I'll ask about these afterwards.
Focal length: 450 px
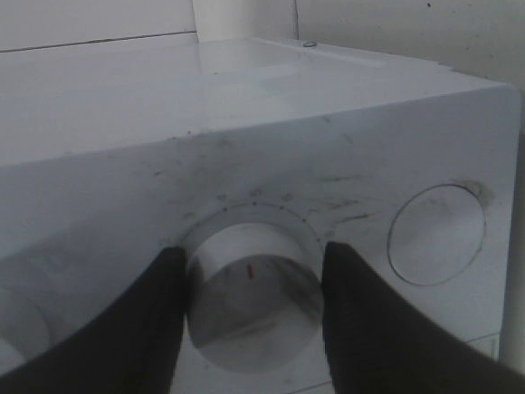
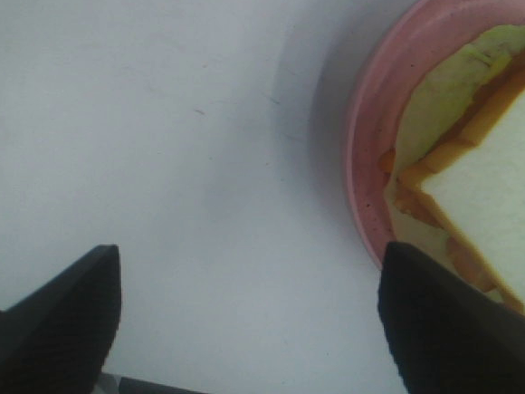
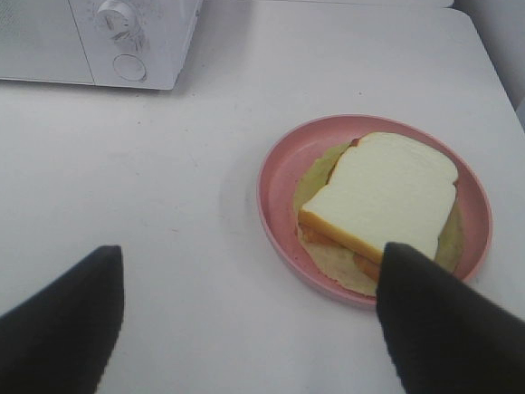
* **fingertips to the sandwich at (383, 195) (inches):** 11
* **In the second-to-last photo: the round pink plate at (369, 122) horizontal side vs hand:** right
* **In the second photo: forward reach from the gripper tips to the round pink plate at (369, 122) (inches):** 6
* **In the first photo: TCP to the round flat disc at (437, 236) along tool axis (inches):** 1
